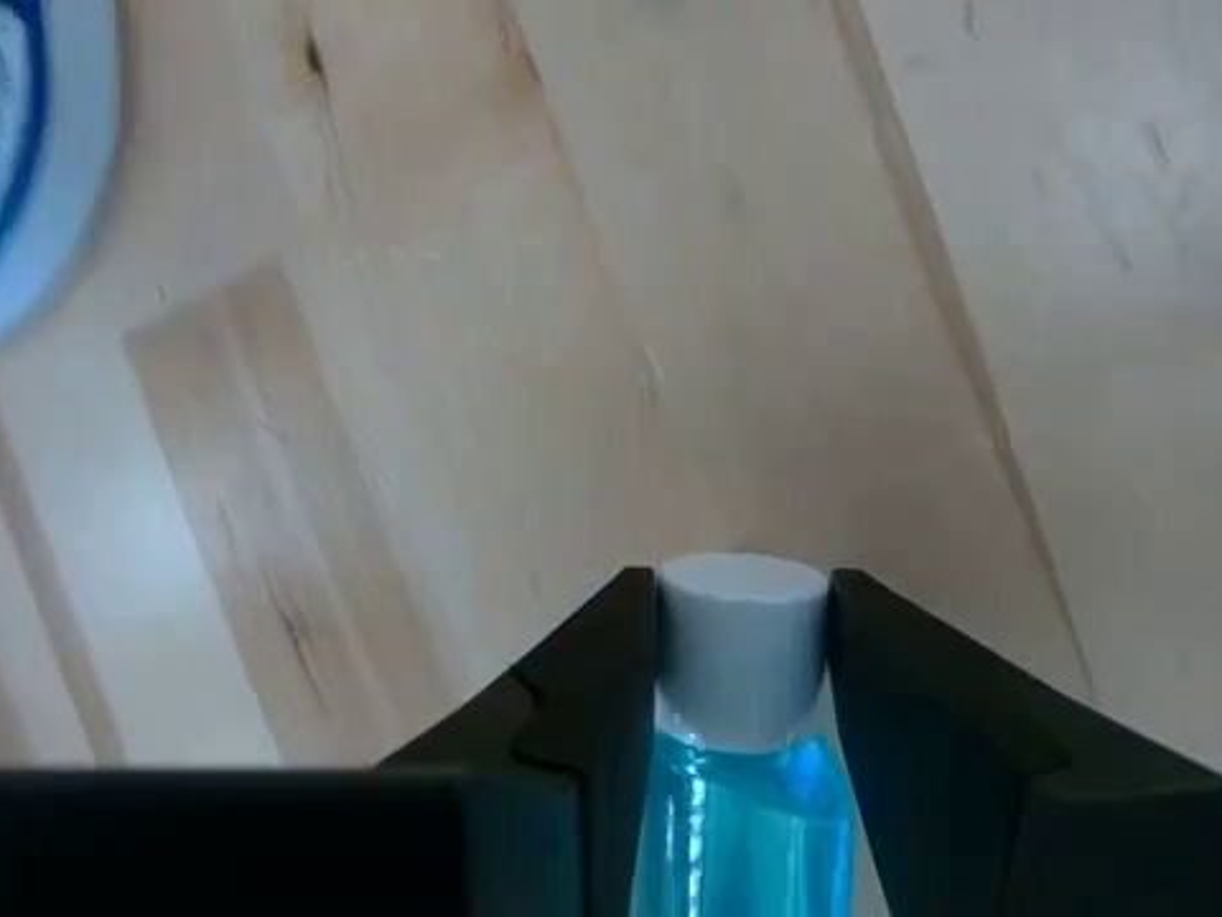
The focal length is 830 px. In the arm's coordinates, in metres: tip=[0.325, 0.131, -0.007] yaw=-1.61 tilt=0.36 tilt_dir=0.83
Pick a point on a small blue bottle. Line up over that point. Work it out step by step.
Small blue bottle: pixel (739, 739)
Spot straight below the gripper: (745, 601)
Offset right in the picture ≈ 0.003 m
Offset up in the picture ≈ -0.013 m
Picture right, in the arm's axes = (cos(yaw), sin(yaw)) = (cos(-1.61), sin(-1.61)) = (-0.039, -0.999)
Picture up, in the arm's axes = (-sin(yaw), cos(yaw)) = (0.999, -0.039)
Move = offset right * picture right + offset up * picture up = 0.003 * (-0.039, -0.999) + (-0.013) * (0.999, -0.039) = (-0.013, -0.002) m
Goal = tip + move = (0.325, 0.131) + (-0.013, -0.002) = (0.312, 0.129) m
Length of the move = sqrt((-0.013)^2 + (-0.002)^2) = 0.013 m
Lined up to begin with (within 0.02 m)? 0.013 < 0.02, so yes
